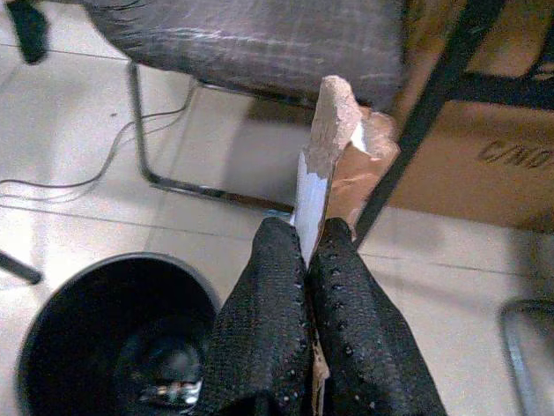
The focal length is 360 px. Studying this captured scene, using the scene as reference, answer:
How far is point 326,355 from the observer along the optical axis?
0.062 meters

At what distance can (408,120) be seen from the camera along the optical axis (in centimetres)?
44.5

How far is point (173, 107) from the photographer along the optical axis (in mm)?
1019

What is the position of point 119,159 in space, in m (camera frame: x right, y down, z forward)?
(-0.412, -0.128, 0.918)

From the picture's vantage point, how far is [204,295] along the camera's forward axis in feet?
1.681

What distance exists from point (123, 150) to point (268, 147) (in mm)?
385

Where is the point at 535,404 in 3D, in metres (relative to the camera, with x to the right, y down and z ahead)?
(0.483, 0.366, 0.664)

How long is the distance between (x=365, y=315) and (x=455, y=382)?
79.3cm

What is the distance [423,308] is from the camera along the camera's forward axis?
30.36 inches

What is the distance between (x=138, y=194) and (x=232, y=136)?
0.295m

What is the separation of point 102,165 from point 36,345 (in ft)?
1.800

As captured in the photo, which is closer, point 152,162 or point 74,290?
point 74,290

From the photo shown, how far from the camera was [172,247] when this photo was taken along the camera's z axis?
814 millimetres

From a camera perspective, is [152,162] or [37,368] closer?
[37,368]

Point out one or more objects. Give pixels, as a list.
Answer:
- torn paper scrap (326, 164)

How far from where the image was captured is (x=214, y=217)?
0.856 m

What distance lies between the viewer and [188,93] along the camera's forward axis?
41.43 inches

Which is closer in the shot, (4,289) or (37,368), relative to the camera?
(37,368)
